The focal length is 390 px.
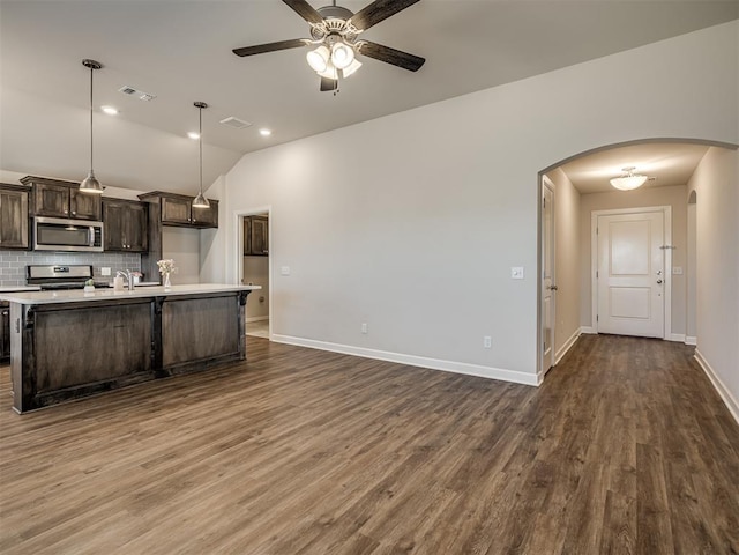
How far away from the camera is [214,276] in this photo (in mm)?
7332

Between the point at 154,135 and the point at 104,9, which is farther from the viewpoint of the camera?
the point at 154,135

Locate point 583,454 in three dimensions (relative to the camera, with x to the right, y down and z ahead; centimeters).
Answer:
(144, 119, 263)

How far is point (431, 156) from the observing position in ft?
15.5

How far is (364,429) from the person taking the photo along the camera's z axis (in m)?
3.02

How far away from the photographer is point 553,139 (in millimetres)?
3914

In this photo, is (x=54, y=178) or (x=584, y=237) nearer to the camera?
(x=54, y=178)

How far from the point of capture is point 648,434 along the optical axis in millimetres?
2951

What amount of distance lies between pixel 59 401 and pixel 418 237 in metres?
3.97

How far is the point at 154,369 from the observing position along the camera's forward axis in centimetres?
424

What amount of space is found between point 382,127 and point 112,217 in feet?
14.9

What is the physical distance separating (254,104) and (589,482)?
4.86 m

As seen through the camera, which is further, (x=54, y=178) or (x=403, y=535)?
(x=54, y=178)

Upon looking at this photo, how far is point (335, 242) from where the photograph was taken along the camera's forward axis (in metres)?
5.63

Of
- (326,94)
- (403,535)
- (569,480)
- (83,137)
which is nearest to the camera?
(403,535)

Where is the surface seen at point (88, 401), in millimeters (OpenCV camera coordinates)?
(-2575, 1137, 3590)

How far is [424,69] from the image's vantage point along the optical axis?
3.86 meters

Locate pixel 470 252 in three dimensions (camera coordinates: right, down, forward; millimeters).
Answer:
(1144, -281, 4438)

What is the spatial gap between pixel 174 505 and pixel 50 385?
7.62 feet

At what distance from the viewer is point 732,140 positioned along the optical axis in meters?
3.11

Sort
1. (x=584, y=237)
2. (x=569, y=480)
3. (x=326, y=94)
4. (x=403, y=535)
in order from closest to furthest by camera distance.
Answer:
(x=403, y=535) → (x=569, y=480) → (x=326, y=94) → (x=584, y=237)

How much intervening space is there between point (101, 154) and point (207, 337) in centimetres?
332

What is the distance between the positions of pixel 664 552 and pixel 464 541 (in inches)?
34.5
